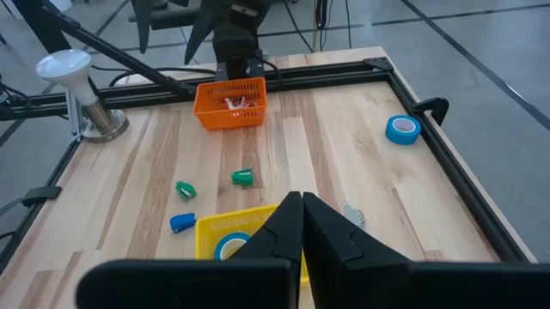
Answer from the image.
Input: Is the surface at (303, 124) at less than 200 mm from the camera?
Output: No
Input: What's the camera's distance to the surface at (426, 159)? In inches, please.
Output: 20.1 in
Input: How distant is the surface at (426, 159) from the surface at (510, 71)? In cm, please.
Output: 233.0 cm
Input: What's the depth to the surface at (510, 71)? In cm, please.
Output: 213.2 cm
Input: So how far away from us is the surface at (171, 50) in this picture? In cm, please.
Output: 278.4 cm
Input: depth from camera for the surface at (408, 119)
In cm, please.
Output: 54.6 cm
